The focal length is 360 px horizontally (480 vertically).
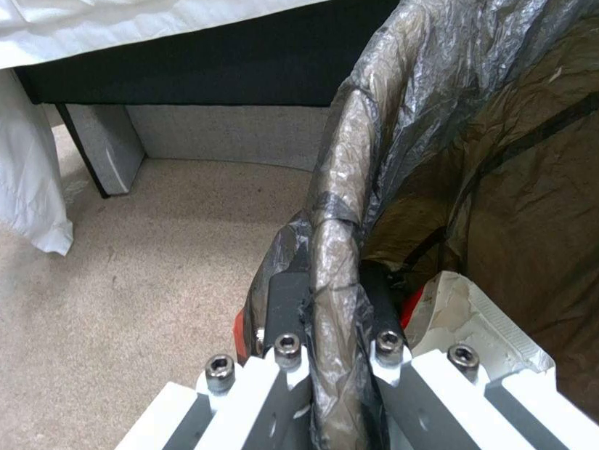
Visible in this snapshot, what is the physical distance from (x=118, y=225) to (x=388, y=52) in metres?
0.656

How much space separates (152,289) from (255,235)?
18.3 centimetres

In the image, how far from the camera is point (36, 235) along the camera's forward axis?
588 mm

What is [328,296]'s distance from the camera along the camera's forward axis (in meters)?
0.103

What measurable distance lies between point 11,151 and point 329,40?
0.491 m

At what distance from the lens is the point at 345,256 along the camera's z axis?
107mm

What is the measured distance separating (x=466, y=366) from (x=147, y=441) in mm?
76

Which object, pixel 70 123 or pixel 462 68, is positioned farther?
pixel 70 123

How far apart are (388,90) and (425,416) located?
0.080m

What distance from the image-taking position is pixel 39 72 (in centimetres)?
52.6

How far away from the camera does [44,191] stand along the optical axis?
0.584 meters

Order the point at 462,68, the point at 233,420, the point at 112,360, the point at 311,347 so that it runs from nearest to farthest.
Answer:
1. the point at 233,420
2. the point at 311,347
3. the point at 462,68
4. the point at 112,360

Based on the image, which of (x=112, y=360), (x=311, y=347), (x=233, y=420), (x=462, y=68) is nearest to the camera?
(x=233, y=420)

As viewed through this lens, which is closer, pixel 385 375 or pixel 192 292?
pixel 385 375

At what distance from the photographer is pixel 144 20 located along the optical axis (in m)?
0.410

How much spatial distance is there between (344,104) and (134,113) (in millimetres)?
652

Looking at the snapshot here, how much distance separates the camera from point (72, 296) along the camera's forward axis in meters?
0.579

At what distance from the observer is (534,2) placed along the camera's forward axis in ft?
0.464

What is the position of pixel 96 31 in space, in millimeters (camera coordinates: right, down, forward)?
(-247, -176, 424)

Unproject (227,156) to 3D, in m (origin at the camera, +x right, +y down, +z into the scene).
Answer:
(-0.145, -0.102, 0.710)

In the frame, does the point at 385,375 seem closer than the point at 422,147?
Yes

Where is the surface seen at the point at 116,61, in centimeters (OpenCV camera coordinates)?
(-25.6, -17.1, 49.0)

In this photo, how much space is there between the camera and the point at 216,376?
8.9 centimetres
